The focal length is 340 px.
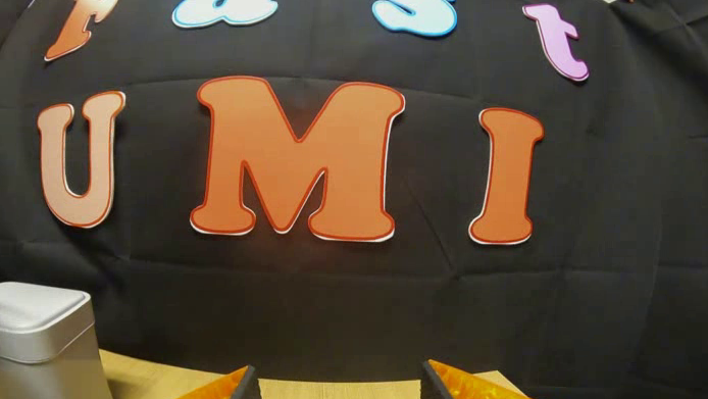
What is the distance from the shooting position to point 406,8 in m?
0.696

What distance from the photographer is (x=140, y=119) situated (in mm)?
574

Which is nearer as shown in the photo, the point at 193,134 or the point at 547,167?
the point at 193,134

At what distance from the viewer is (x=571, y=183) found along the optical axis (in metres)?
0.755

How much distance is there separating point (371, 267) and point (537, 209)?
45.2cm

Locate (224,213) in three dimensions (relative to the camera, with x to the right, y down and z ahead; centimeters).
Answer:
(-25.9, 3.0, 62.3)

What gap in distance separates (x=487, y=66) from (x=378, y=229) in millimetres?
528

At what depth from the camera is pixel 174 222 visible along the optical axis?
608mm

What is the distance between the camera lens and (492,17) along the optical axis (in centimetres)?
71.5

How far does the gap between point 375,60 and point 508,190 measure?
1.472ft

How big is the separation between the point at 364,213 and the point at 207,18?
63.0 cm

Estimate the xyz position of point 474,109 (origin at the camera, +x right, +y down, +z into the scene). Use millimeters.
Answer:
(281, -238, 700)

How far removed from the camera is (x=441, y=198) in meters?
0.694

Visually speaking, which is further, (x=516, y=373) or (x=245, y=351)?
(x=516, y=373)

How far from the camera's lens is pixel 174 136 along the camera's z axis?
59.4cm

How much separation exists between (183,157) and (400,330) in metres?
0.650

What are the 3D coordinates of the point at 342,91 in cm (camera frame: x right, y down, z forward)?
(-2.1, -25.5, 64.7)

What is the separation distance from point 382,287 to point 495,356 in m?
0.440

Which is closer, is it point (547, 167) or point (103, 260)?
point (103, 260)

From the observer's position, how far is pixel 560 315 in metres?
0.777

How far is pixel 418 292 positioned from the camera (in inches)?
27.70
